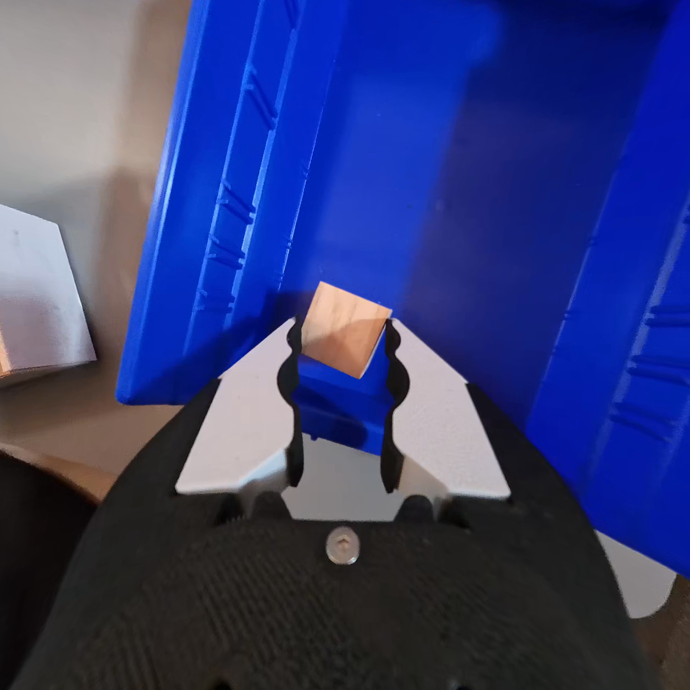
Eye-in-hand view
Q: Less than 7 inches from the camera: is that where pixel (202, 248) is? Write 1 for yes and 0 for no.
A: 1
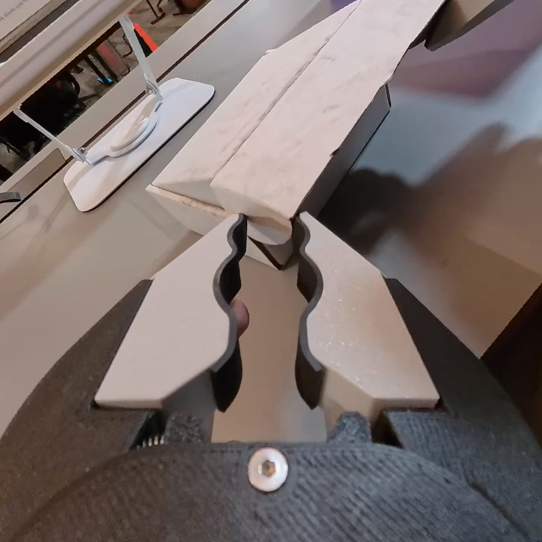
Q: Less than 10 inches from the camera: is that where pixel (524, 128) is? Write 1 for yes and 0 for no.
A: 1
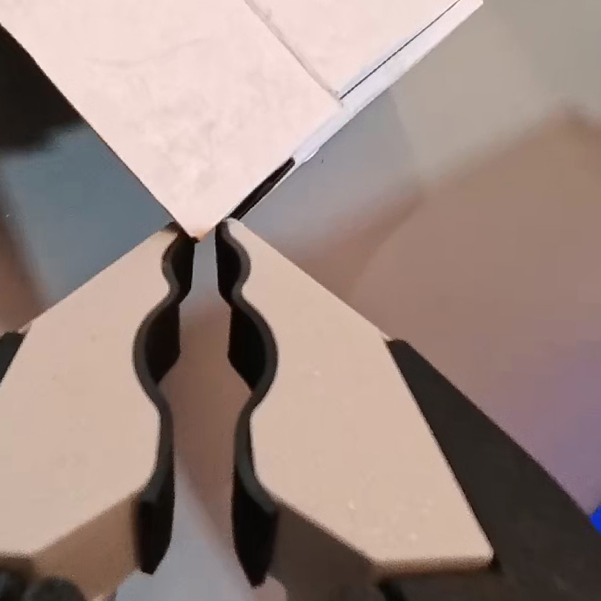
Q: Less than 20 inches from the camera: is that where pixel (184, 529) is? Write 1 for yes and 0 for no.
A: 1
